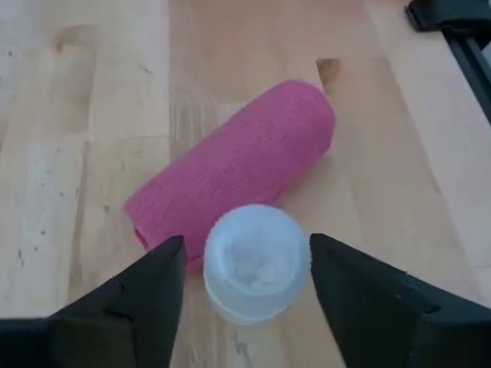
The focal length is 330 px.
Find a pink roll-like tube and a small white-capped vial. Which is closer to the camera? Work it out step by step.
Pink roll-like tube: pixel (240, 165), depth ~ 13.8 cm
Small white-capped vial: pixel (256, 262), depth ~ 9.8 cm
Compare the depths: 9.8 < 13.8
Closer: small white-capped vial
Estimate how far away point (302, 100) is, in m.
0.154
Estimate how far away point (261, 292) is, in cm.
9.6
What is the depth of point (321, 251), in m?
0.096
